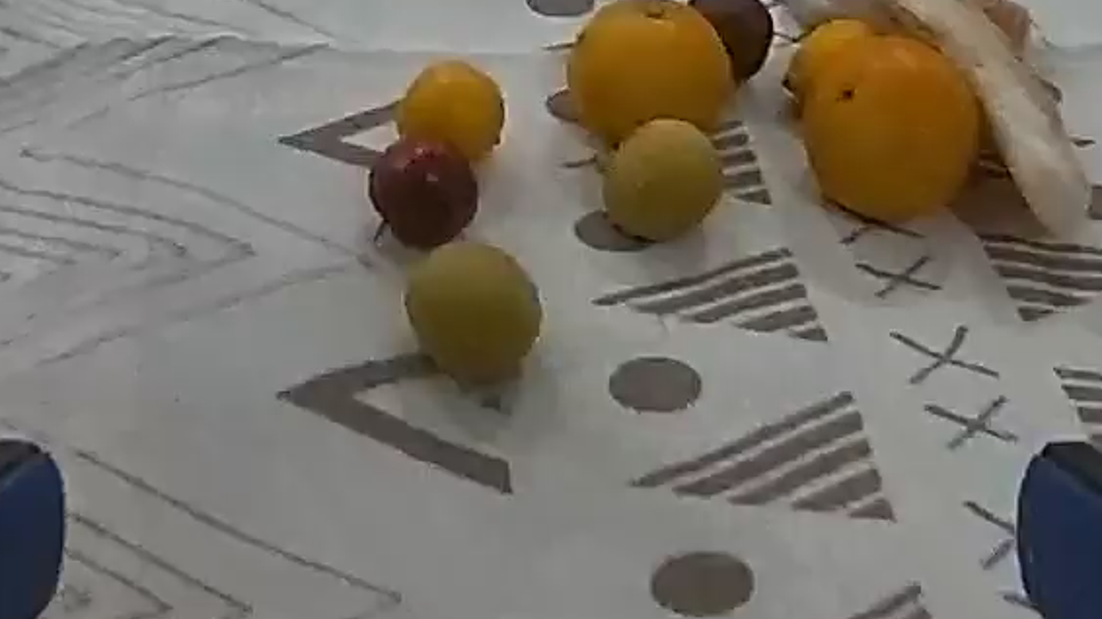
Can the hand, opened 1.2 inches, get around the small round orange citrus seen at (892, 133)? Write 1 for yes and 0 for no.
0
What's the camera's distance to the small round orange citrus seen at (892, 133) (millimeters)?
319 millimeters
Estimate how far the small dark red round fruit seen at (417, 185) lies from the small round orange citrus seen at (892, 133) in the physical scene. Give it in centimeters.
10.6 centimeters
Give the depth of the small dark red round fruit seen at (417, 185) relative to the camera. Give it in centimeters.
30.6 centimeters
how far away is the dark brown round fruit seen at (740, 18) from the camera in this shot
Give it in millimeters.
363 millimeters
